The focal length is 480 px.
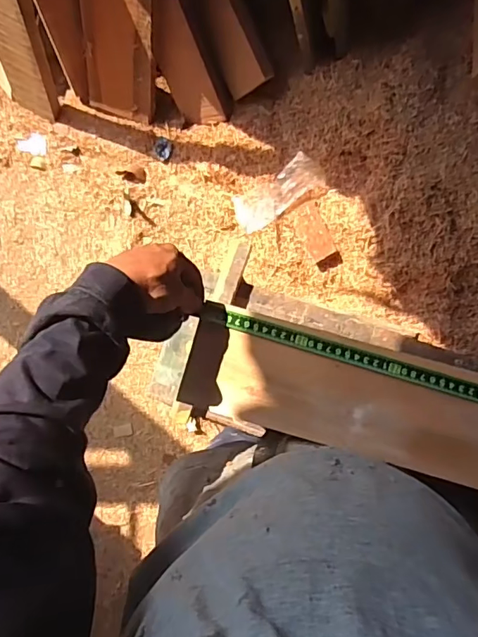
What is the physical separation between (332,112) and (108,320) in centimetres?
98.7

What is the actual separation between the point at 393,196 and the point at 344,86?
0.303 meters

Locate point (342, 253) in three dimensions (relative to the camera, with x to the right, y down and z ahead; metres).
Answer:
(0.251, -0.153, 1.188)

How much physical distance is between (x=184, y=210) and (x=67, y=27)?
19.84 inches

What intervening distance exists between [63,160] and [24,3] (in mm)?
390

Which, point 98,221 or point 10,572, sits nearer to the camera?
point 10,572

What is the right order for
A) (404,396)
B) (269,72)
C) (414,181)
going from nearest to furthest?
(404,396)
(414,181)
(269,72)

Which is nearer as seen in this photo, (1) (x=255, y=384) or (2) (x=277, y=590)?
(2) (x=277, y=590)

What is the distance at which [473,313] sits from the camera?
1.142 metres

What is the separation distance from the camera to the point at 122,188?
54.35 inches

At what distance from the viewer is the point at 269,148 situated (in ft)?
4.186

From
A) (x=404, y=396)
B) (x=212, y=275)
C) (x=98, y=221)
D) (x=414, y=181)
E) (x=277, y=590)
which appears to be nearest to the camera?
(x=277, y=590)

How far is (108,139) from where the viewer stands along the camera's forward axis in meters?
1.408

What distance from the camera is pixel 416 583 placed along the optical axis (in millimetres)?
251

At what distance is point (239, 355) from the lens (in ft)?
1.663

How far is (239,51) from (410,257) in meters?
0.666

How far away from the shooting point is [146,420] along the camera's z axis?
1355 millimetres

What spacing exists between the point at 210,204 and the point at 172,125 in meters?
0.251

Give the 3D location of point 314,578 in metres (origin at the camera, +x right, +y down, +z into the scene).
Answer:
(0.041, 0.140, 0.248)

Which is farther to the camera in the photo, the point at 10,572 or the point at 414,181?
the point at 414,181

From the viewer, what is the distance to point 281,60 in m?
1.340

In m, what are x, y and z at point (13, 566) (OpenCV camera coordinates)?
(-0.132, 0.145, 0.268)

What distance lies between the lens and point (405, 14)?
120.2 cm
